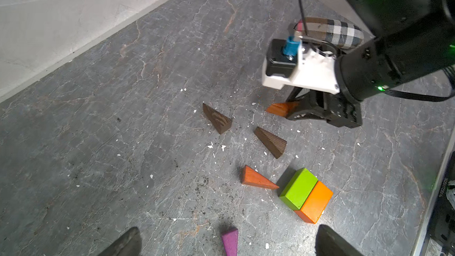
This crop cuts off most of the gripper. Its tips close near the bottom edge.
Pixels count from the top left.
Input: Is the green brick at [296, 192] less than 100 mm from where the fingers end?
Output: No
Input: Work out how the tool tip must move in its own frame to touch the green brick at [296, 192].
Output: Right 110 mm / down 112 mm / forward 155 mm.
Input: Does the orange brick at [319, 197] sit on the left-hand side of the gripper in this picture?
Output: No
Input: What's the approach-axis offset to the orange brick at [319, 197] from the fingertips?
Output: 151 mm.
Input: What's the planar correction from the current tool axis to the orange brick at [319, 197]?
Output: Right 147 mm / down 119 mm.
